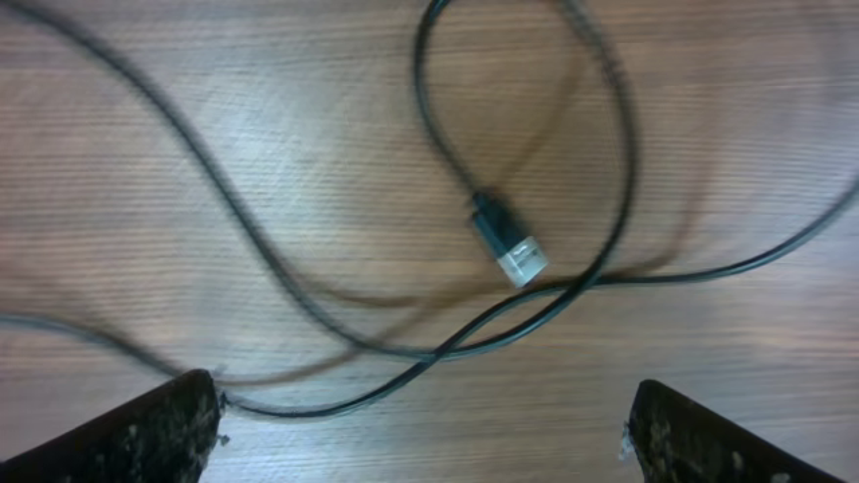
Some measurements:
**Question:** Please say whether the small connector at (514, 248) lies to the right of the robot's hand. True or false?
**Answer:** True.

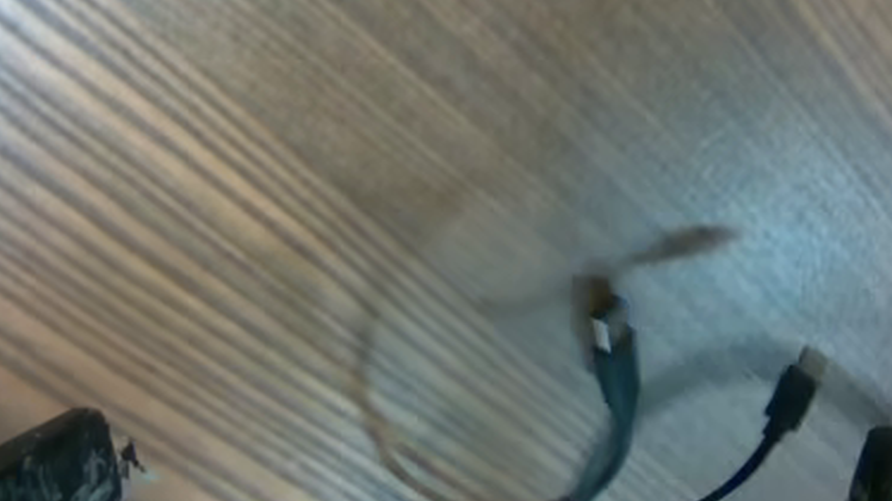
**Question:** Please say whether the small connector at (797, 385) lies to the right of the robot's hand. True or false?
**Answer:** True.

